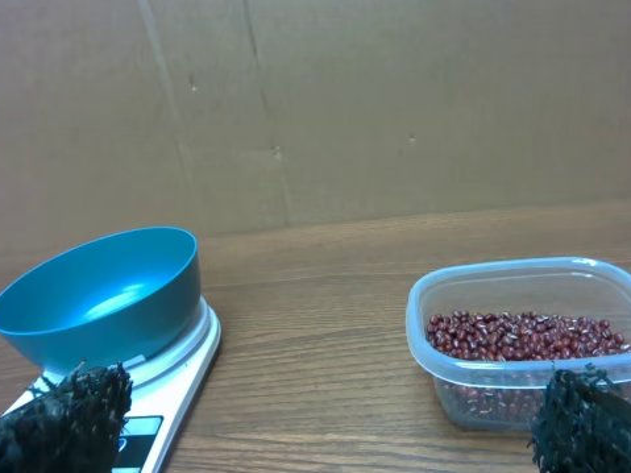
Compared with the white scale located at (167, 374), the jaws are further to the right in the image.
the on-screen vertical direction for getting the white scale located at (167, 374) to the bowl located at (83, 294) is up
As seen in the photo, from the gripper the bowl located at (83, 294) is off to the left.
